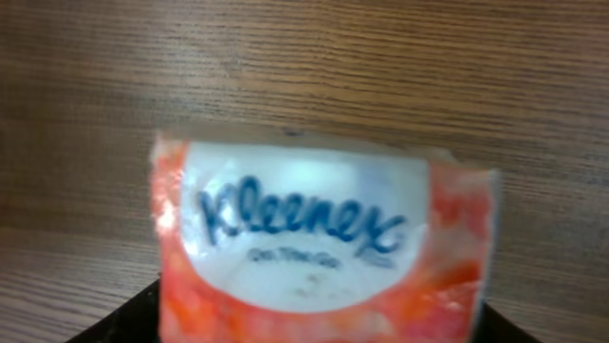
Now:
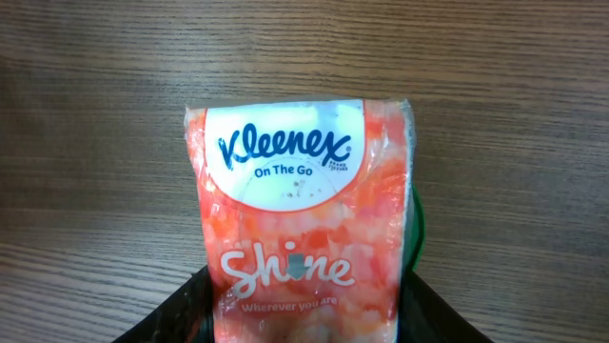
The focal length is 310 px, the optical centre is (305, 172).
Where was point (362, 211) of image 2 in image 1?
moved
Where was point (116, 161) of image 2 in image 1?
[84, 181]
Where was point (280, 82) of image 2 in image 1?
[268, 103]
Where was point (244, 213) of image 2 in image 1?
moved
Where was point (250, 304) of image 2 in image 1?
moved
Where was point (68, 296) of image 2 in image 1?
[30, 323]
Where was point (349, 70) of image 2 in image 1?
[348, 94]
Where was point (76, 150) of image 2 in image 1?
[40, 166]
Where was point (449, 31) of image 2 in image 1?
[468, 54]
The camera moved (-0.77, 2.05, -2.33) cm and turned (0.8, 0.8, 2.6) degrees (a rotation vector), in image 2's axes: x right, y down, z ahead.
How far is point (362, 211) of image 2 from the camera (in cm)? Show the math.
Match in image 1: it moved, so can't triangulate
Depth by eye ≈ 7.1 cm
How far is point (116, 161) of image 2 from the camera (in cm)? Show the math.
Match in image 1: (84, 181)
Lens distortion: small
Corrected for the turn = (84, 181) rotated by (-0.8, -0.8, -2.6) degrees = (78, 196)
Shift in x = 78 − 116 = -38 px
Pixels from centre = 78 − 305 = -227 px
Depth = (focal length × move right − pixels from centre × move ahead) / shift = (310 × (-0.77) − (-227) × (-2.33)) / (-38) = (-238.7 − 528.91) / (-38) = -767.61 / (-38) = 20.2 cm
